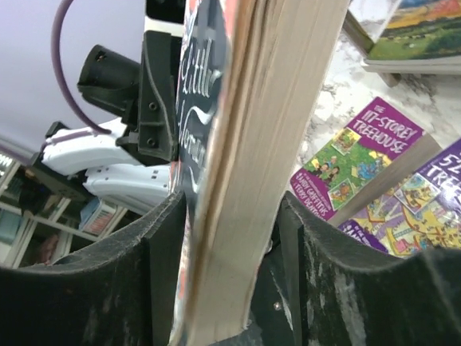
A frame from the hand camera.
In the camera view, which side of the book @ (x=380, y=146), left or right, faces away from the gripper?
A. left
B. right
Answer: B. right
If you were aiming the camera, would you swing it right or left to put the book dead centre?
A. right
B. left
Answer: A. right
